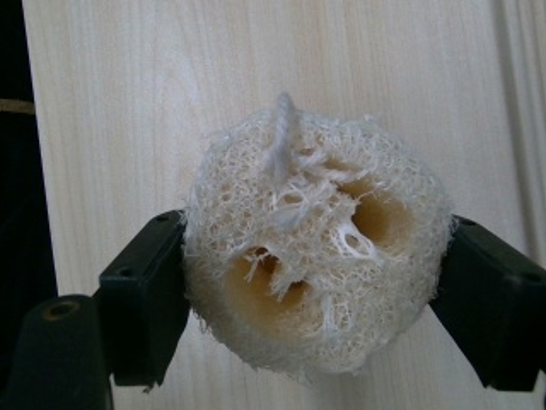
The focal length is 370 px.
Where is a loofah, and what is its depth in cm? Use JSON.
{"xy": [319, 207], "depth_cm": 6.9}
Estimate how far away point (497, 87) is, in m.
0.150
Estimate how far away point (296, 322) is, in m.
0.073
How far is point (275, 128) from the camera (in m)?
0.069
